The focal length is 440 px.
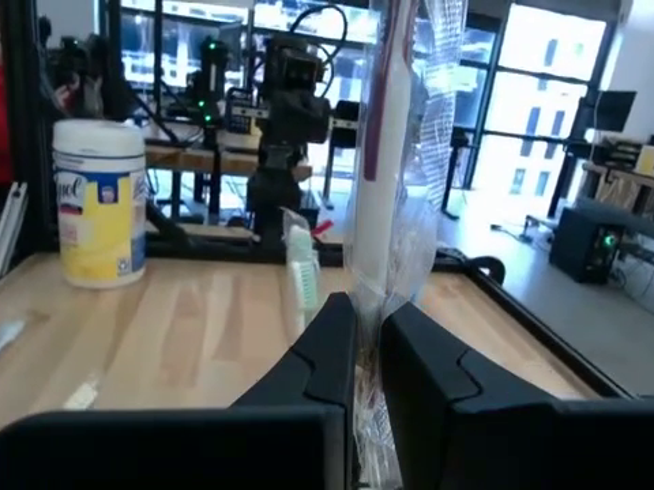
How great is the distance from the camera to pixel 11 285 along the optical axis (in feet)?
1.874

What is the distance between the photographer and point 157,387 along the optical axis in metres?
0.431

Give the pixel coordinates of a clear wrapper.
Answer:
(391, 123)

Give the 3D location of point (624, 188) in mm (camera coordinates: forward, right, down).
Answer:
(3401, 2321, -440)

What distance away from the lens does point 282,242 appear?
0.747 metres

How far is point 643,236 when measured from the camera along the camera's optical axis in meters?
3.100

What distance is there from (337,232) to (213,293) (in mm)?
342

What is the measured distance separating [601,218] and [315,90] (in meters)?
3.144

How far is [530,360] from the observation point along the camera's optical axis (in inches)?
22.15

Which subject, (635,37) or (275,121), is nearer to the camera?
(275,121)

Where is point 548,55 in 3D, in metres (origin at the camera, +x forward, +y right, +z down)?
(4.665, 2.371, -2.033)

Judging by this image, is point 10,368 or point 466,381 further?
point 10,368

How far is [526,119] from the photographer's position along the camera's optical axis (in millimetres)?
4872

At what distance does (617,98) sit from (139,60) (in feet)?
12.570

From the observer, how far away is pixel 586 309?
8.862 feet

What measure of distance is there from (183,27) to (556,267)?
3664 mm

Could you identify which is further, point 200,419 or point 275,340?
point 275,340

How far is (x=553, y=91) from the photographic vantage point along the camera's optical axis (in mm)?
4792
